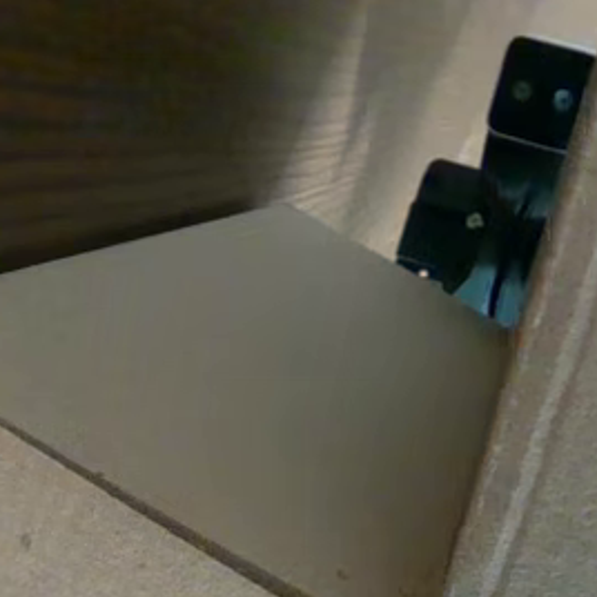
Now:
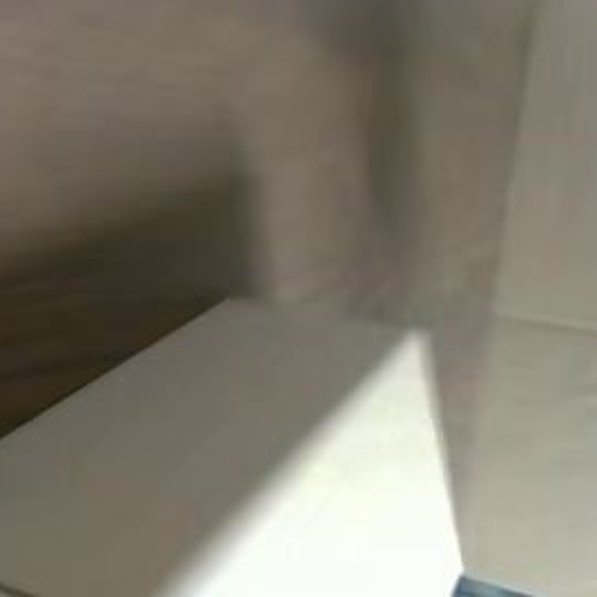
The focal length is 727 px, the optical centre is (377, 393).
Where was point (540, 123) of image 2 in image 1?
hidden
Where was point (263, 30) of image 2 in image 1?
out of view
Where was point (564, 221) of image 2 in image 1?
hidden
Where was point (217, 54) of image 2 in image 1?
out of view
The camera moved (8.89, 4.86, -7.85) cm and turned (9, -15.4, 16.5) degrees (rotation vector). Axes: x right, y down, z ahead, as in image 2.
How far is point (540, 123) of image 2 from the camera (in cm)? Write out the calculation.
Same point in image 1: hidden, so can't triangulate
Depth by eye ≈ 88.8 cm
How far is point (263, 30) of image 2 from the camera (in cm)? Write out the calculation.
Same point in image 1: out of view, so can't triangulate
Depth by eye ≈ 34.7 cm
